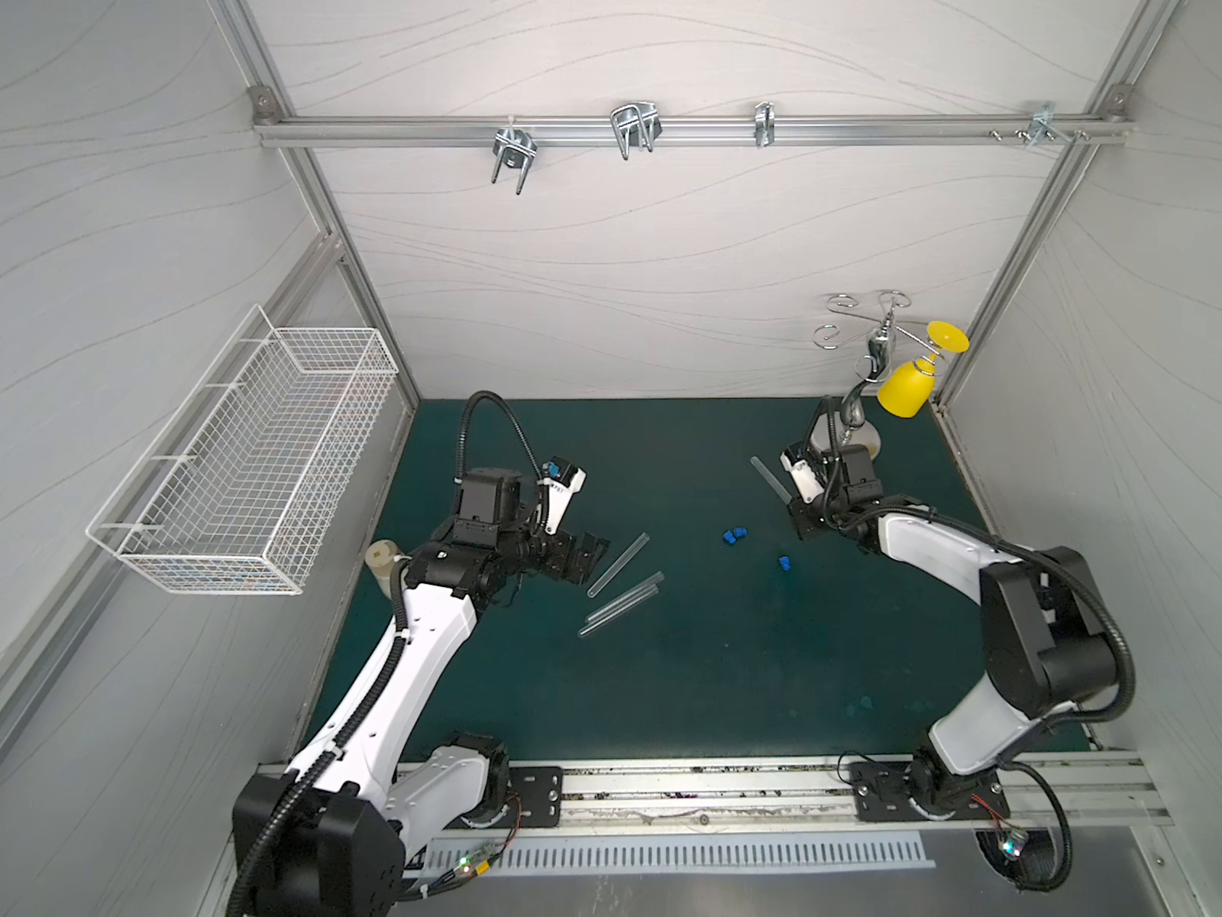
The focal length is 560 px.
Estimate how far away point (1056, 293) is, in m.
0.94
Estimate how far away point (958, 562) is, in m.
0.56
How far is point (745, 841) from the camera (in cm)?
72.1
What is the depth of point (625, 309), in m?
1.10
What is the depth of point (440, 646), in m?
0.50
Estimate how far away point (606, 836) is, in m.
0.72
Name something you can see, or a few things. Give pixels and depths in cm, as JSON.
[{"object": "aluminium crossbar rail", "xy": [976, 129], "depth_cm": 83.0}, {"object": "white wire basket", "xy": [263, 453], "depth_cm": 72.7}, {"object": "white slotted cable duct", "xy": [509, 856], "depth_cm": 70.9}, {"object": "aluminium base rail", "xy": [1126, 823], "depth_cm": 73.7}]
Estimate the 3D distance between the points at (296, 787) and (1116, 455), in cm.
104.7
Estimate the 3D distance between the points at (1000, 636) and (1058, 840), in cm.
45.2
